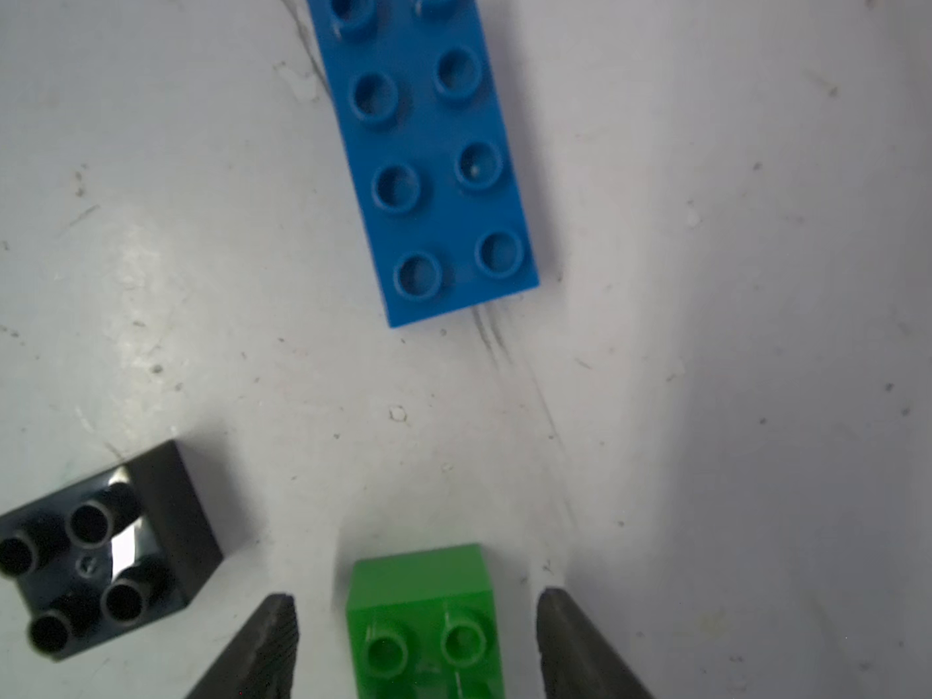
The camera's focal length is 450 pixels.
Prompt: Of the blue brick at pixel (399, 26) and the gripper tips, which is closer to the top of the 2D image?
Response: The blue brick at pixel (399, 26) is closer to the top edge than the gripper tips.

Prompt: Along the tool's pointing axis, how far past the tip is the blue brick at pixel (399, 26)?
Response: 4.2 centimetres from the fingertips.

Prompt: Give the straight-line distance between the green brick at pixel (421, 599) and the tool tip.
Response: Approximately 0.4 centimetres.

